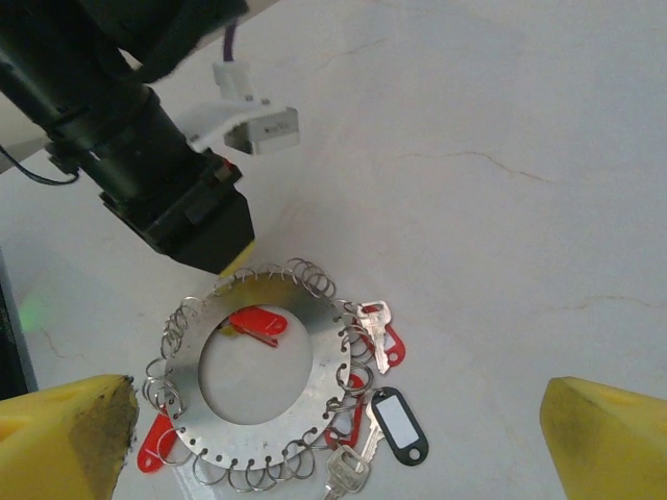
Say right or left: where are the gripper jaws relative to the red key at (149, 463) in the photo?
Right.
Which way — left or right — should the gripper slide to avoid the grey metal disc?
Right.
